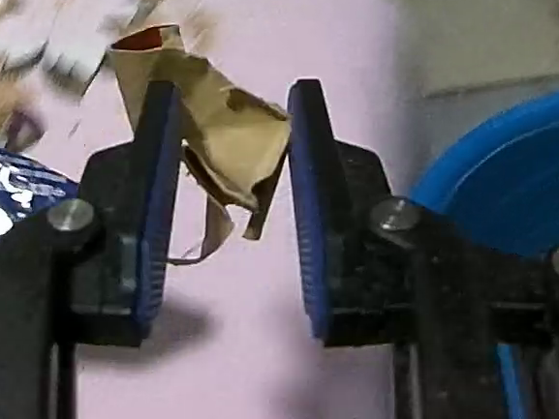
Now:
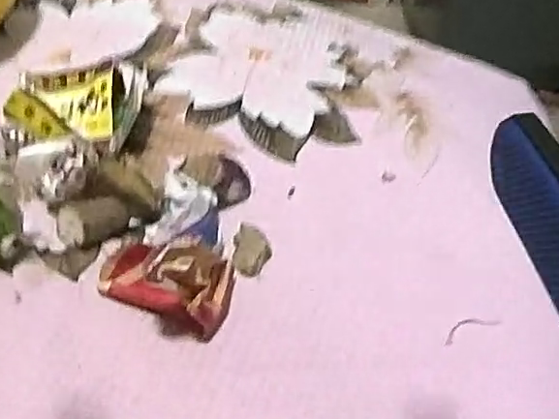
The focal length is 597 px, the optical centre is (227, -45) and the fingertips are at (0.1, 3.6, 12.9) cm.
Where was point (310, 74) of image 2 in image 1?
[106, 10]
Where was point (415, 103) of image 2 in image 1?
[206, 20]
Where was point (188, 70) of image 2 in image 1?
[5, 30]
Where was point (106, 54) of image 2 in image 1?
out of view
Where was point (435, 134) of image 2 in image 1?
[220, 49]
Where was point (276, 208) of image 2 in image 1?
[59, 146]
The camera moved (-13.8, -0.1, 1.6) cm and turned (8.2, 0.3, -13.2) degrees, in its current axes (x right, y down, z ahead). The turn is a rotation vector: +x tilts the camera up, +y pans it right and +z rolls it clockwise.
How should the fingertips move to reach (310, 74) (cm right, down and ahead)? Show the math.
Same point in image 1: (106, 10)
Lens distortion: small
Corrected for the turn = (106, 10) rotated by (-8.2, -0.3, 13.2) degrees = (81, 67)
Shift in x = 81 − 310 = -229 px
Pixels from centre = 81 − 227 = -146 px
Depth = (focal length × move right − pixels from centre × move ahead) / shift = (597 × (-13.8) − (-146) × 1.6) / (-229) = (-8238.6 − (-233.6)) / (-229) = -8005 / (-229) = 35.0 cm
Right of the camera = (x − centre x) × depth / focal length = (310 − 227) × 35.0 / 597 = 4.9 cm
Down from the camera = (y − centre y) × depth / focal length = (74 − (-45)) × 35.0 / 597 = 7.0 cm
Offset = (right, down, depth) − fingertips = (4.9, 7.0, 35.0) − (0.1, 3.6, 12.9) = (4.8, 3.4, 22.1) cm
Would closing now pinch that exact spot? no
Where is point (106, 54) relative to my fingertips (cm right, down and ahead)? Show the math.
Same point in image 1: out of view, so can't triangulate
Estimated depth ≈ 35.8 cm
Right of the camera ≈ -7.5 cm
Down from the camera ≈ 6.1 cm
Offset = (right, down, depth) − fingertips = (-7.5, 6.1, 35.8) − (0.1, 3.6, 12.9) = (-7.6, 2.5, 22.9) cm
Would closing now pinch that exact spot? no
